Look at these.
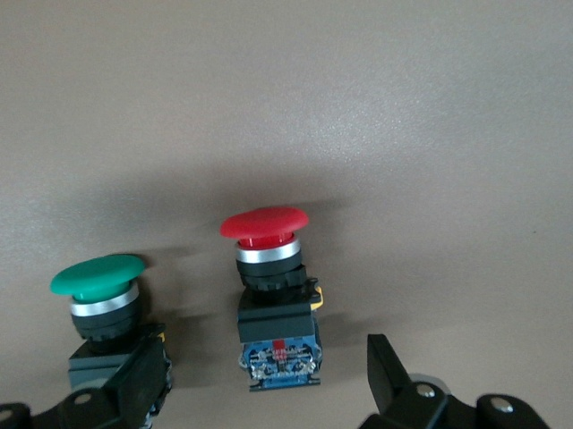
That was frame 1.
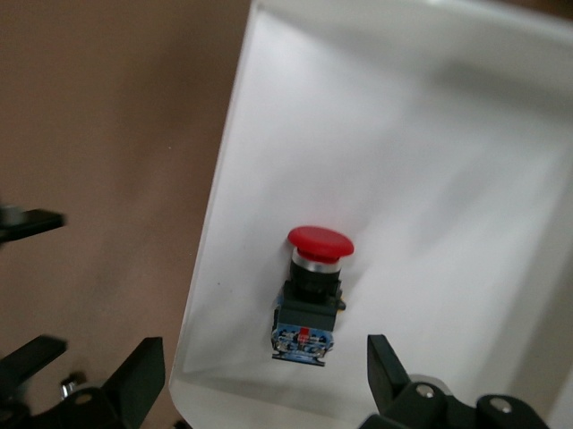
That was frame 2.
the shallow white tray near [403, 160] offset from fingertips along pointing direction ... 5.8 cm.
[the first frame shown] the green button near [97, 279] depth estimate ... 15.2 cm.
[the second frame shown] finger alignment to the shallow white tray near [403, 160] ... Right 8.1 cm, up 8.8 cm.
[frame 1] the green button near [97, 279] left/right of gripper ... Left.
